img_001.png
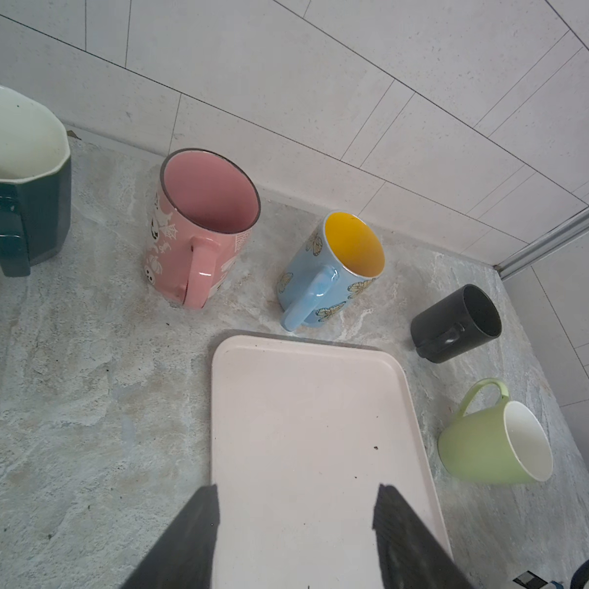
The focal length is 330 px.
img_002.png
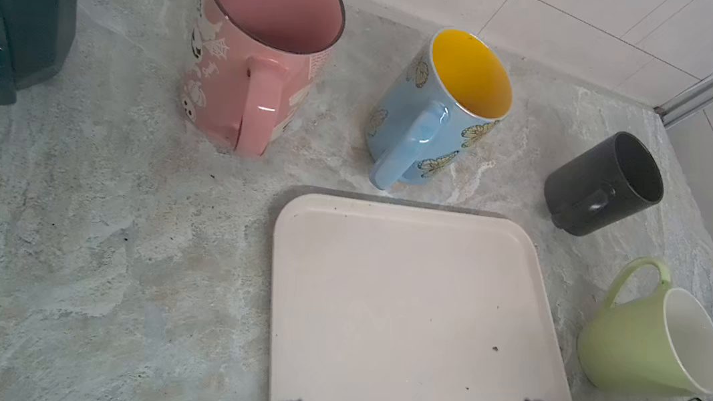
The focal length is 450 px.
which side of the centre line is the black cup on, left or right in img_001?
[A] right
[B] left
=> A
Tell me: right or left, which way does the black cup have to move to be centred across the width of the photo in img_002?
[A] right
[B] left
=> B
